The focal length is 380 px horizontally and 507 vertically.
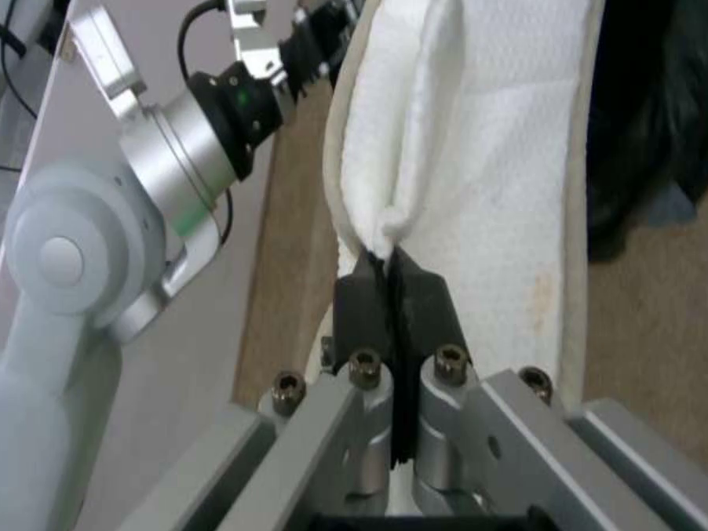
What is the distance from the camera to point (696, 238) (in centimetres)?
42.5

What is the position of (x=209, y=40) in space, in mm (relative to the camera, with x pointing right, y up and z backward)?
(-288, 337, -753)

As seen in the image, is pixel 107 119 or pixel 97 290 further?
pixel 107 119

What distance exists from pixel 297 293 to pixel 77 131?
409 millimetres

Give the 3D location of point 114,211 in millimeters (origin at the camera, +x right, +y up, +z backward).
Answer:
(-157, 27, -246)

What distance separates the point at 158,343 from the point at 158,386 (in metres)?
0.057

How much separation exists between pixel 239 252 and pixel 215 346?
154mm

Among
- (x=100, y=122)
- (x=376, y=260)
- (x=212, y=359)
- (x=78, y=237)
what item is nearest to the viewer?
(x=376, y=260)

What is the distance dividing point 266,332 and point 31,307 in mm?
542

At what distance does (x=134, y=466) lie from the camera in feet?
2.065

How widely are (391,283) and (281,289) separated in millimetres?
670

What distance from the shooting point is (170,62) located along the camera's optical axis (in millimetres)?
689

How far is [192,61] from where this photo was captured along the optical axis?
2.366ft

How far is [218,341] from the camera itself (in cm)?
76.1

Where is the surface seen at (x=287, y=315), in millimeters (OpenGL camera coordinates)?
(-132, -74, -753)

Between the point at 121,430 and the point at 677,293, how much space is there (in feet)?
2.574

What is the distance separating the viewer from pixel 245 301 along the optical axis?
813 millimetres

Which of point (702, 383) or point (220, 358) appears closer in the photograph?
point (702, 383)

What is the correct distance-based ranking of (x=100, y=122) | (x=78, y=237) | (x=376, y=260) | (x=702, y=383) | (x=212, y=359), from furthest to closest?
(x=212, y=359), (x=100, y=122), (x=702, y=383), (x=78, y=237), (x=376, y=260)

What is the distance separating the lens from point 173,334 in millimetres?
687

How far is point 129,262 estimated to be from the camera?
10.07 inches

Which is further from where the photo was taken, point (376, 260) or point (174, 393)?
point (174, 393)

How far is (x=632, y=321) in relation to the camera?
0.441 metres
